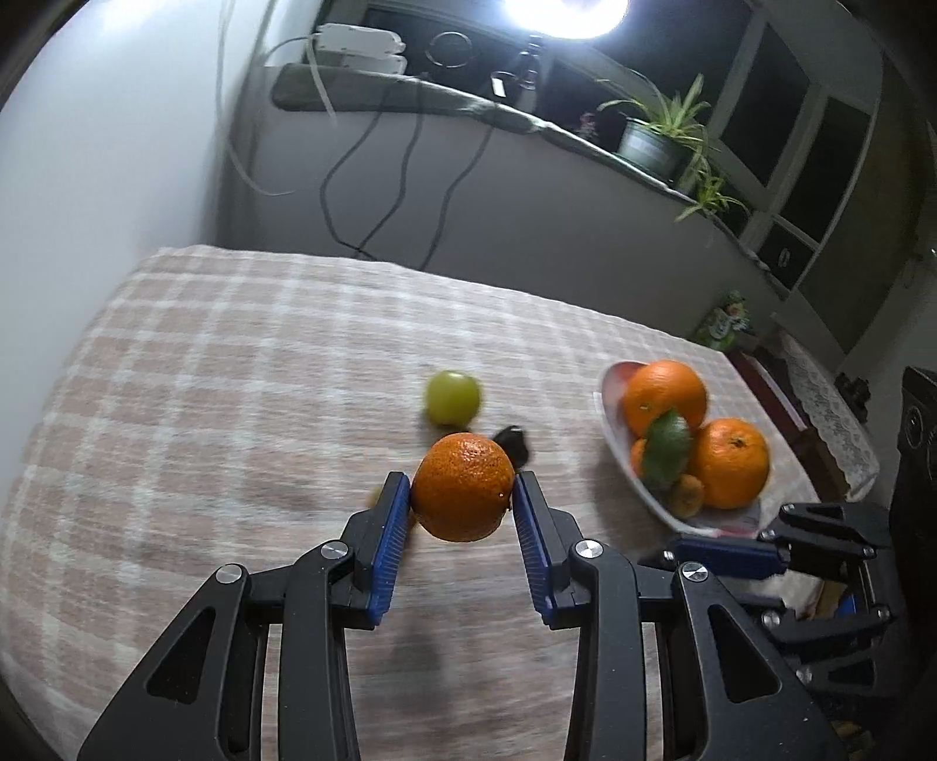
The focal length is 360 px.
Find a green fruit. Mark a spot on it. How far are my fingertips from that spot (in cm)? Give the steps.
Where the fingertips would meet: pixel (461, 483), depth: about 13.1 cm
Green fruit: pixel (454, 394), depth: about 20.0 cm
Forward = object depth - fingertip depth = 20.0 - 13.1 = 6.9 cm
Right of the fingertips: about -0.4 cm
Down from the fingertips: about -3.2 cm
Distance = sqrt(forward^2 + right^2 + down^2) = sqrt(6.9^2 + (-0.4)^2 + (-3.2)^2) = 7.6 cm
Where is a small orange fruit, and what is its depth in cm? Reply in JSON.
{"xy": [460, 492], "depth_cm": 11.0}
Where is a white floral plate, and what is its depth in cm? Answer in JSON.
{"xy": [710, 521], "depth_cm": 19.9}
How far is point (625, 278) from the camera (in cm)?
72.5
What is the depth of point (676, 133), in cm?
51.4
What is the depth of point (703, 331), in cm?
88.1
